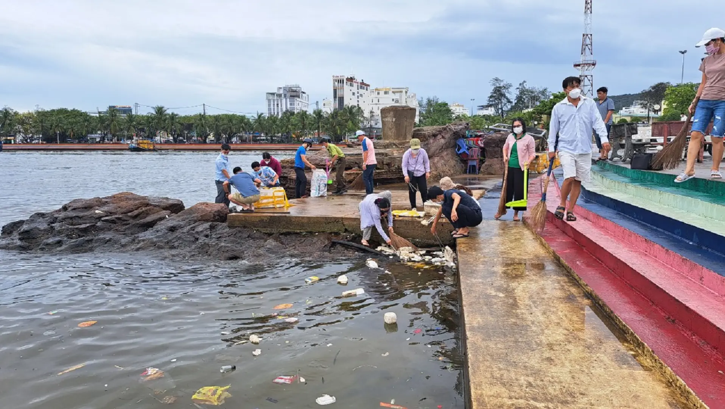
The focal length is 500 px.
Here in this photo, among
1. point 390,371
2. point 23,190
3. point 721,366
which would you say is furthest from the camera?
point 23,190

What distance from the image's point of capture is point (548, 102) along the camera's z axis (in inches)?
1588

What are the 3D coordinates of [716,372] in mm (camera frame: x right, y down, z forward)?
(1851, 879, 2592)

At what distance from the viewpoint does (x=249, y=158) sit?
2464 inches

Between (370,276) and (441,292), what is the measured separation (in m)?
1.16

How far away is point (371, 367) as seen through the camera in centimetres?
382

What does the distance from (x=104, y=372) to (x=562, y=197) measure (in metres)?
5.34

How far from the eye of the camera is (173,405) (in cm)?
339

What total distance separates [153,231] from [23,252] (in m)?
2.18

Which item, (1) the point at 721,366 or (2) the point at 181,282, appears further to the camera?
(2) the point at 181,282

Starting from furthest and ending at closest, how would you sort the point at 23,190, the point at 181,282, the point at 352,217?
the point at 23,190 → the point at 352,217 → the point at 181,282

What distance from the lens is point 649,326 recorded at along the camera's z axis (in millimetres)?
3215

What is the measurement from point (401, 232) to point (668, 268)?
450 centimetres

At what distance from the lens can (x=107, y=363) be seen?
13.5 ft

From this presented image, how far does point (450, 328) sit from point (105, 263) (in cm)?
578

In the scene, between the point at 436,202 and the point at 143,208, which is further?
the point at 143,208

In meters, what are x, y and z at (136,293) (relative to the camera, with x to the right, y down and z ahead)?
(-2.78, 1.09, 6.12)

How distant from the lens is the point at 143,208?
34.7 feet

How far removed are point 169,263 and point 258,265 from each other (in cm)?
147

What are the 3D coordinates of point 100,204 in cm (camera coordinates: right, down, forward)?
(-570, 0, 1077)

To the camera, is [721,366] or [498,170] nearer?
[721,366]

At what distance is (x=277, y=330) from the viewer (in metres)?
4.72

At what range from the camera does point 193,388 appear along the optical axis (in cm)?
362
